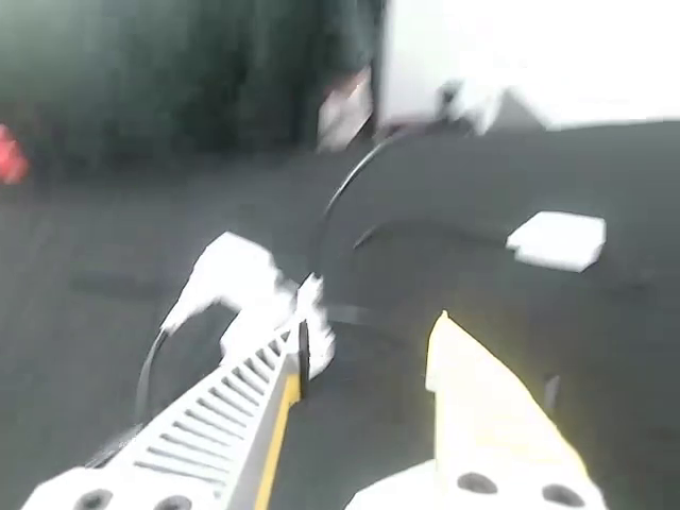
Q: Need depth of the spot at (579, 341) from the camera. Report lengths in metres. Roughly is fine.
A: 0.32
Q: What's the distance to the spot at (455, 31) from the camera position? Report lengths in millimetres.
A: 1062
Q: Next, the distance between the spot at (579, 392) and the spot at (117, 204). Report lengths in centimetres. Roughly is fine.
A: 38
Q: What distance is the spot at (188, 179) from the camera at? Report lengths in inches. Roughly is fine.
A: 18
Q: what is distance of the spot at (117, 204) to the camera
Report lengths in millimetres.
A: 423
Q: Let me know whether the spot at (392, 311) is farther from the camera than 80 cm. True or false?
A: False
